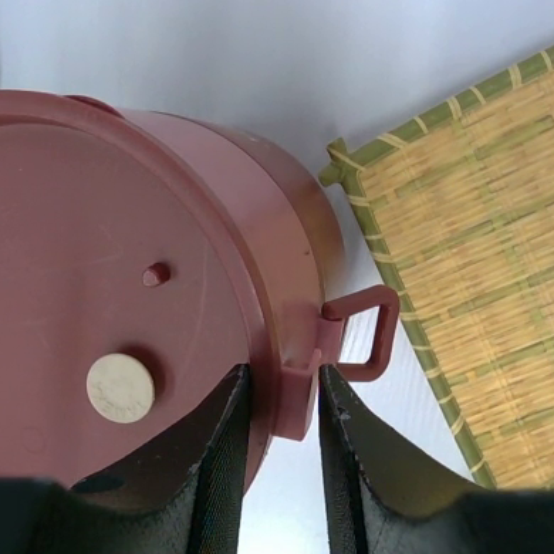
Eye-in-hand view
Input: Fingertips to the lid at (x=41, y=307): how far?
A. 5cm
B. 8cm
C. 15cm
D. 11cm
Output: B
